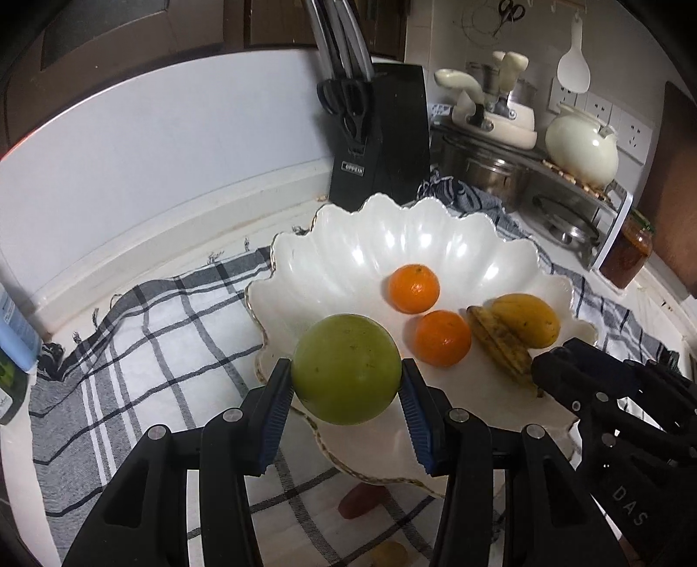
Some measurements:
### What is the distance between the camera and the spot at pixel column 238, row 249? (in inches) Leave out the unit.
12.6

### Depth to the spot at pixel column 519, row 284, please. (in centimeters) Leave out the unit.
24.4

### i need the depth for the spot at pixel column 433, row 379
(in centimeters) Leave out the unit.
19.8

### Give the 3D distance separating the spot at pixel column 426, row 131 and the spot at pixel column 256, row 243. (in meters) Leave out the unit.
0.300

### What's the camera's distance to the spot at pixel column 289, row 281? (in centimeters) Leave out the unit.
21.4

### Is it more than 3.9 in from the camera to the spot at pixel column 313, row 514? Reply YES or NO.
YES

